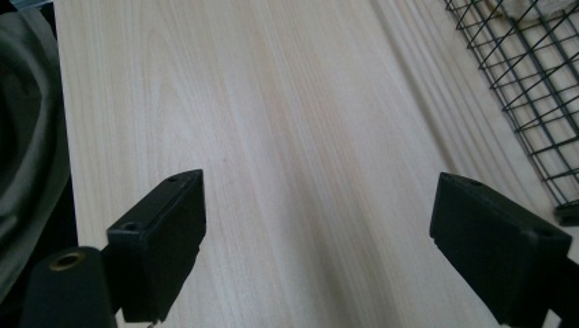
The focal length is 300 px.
pixel column 444, row 118/pixel column 501, row 257 farther from lens ... pixel column 444, row 118
est. distance pixel column 17, row 38 to pixel column 561, row 256 ... 42.4 cm
depth offset pixel column 93, row 89 relative to pixel column 561, row 256 ... 13.5 cm
depth of pixel column 17, row 38 ... 29.3 cm
pixel column 560, row 194 camera depth ... 14.2 cm
viewer distance to pixel column 206, row 110 ... 17.9 cm
